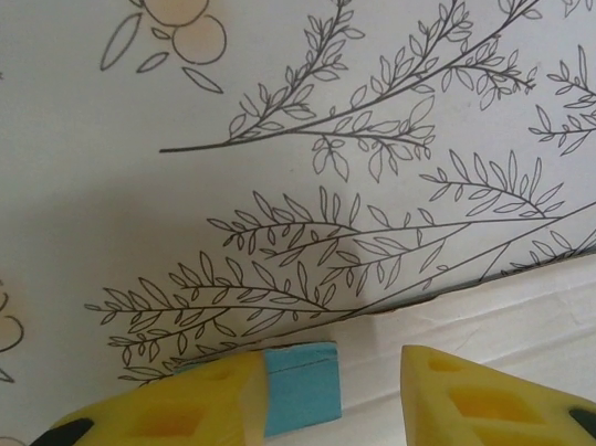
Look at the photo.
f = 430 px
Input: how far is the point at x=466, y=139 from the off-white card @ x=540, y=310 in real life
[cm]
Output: 5.7 centimetres
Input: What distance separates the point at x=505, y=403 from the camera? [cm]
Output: 7.0 centimetres
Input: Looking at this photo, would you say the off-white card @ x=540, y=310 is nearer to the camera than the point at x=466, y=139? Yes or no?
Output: no
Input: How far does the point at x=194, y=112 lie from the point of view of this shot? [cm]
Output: 7.5 centimetres
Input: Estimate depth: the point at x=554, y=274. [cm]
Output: 11.1 centimetres
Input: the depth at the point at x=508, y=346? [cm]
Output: 11.6 centimetres
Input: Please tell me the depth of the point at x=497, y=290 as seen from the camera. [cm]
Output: 10.8 centimetres
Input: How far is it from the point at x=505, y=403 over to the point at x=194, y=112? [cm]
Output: 7.2 centimetres
